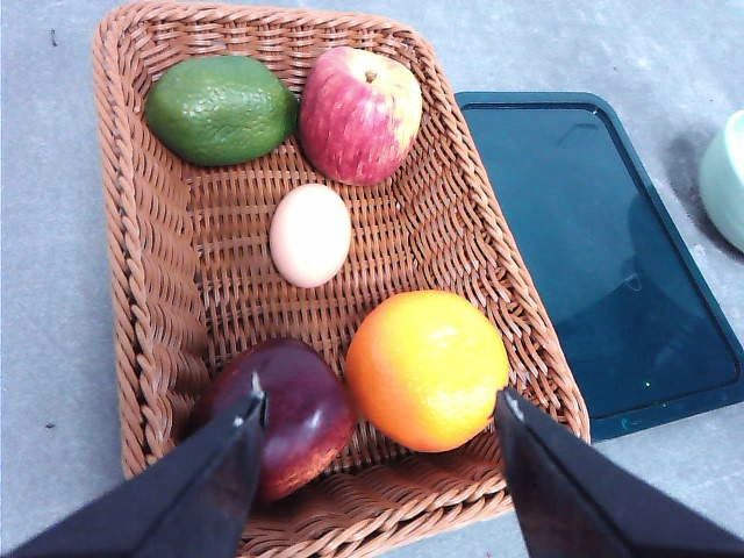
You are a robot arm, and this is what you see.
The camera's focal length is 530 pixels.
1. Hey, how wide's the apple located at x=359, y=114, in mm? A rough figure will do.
68 millimeters
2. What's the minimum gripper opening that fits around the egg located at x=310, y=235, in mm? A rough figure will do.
42 millimeters
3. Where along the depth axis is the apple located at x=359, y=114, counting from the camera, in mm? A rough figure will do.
283 millimeters
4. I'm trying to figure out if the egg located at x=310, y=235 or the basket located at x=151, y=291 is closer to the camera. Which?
The basket
